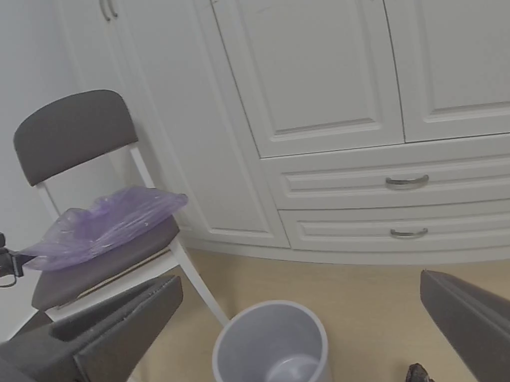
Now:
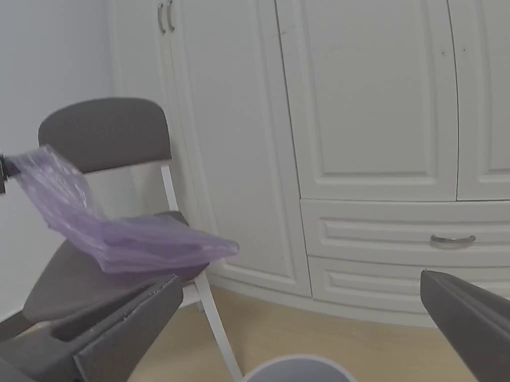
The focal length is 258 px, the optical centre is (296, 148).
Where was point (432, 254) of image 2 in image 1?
[391, 196]
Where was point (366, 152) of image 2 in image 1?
[311, 106]
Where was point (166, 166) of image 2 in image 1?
[135, 148]
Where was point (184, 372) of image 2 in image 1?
[185, 332]
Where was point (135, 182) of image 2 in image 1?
[113, 163]
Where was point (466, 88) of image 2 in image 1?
[400, 31]
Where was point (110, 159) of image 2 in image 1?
[82, 152]
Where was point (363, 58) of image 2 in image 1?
[293, 15]
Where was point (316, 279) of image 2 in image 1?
[290, 230]
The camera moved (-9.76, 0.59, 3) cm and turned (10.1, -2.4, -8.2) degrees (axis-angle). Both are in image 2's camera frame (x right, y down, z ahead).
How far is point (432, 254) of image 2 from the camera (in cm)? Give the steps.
In image 1: (391, 196)
Lens distortion: too large to triangulate
Estimated depth ≈ 58.6 cm
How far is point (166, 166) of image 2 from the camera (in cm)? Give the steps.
In image 1: (135, 148)
Lens distortion: too large to triangulate
Estimated depth ≈ 74.7 cm
